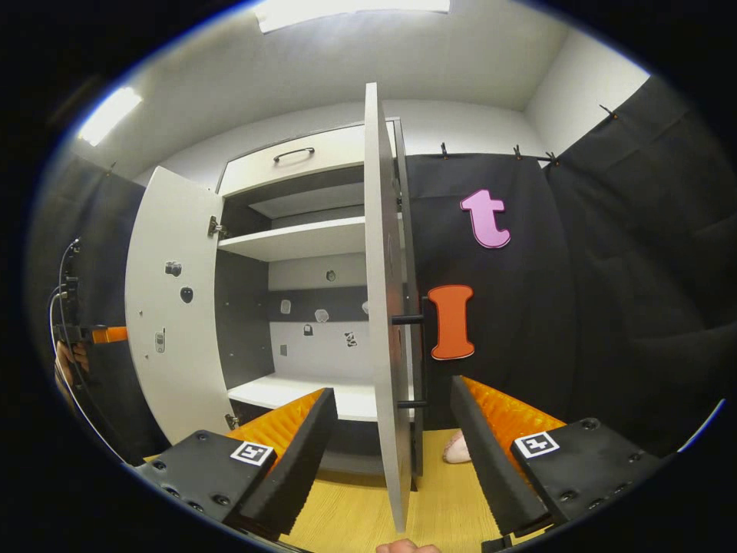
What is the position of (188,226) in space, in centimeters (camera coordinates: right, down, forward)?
(-46.8, -14.8, 49.6)

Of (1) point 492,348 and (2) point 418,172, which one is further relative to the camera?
(2) point 418,172

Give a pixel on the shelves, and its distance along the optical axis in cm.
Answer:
(296,238), 56.1 cm

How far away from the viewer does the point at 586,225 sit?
2.150 feet

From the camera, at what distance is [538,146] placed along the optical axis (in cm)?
133.7

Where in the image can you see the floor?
(350, 507)

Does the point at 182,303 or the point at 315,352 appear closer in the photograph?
the point at 182,303

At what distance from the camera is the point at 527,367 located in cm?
72.5

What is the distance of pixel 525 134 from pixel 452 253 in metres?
1.664

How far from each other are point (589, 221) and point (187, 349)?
1383 millimetres

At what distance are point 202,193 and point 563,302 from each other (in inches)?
50.02

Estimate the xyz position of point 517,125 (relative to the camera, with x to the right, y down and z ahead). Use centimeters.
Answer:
(123.6, -151.1, 144.4)

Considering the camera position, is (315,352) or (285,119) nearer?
(315,352)

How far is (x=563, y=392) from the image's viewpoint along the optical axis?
639 mm

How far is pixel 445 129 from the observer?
154.3 cm

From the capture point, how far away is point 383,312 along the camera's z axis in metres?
0.186

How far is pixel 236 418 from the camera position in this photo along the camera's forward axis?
514 mm

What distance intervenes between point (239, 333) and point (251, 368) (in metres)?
0.145

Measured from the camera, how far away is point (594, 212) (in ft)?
2.004
